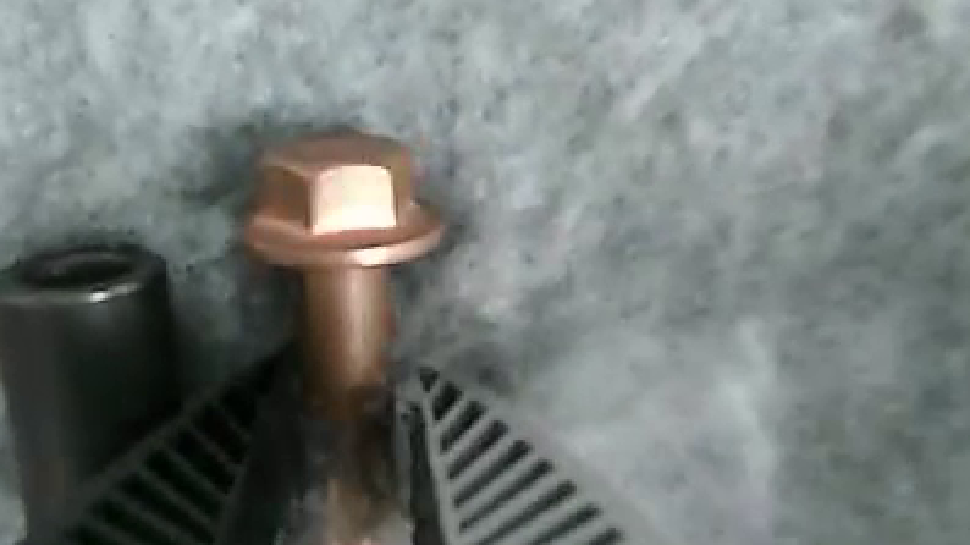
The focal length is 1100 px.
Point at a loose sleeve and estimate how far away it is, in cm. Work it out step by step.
Position in the image: (86, 355)
Edge pixels: (3, 395), (181, 364)
Size in pixels = √((181 - 3)² + (395 - 364)²) = 181 px
Physical size ≈ 1.7 cm
Depth = focal length × physical size / size in pixels = 1100 × 1.7 / 181 = 10.3 cm
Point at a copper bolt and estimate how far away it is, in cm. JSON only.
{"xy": [340, 218], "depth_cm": 9.7}
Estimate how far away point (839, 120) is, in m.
0.107
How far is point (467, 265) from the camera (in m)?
0.115
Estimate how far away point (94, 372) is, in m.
0.105
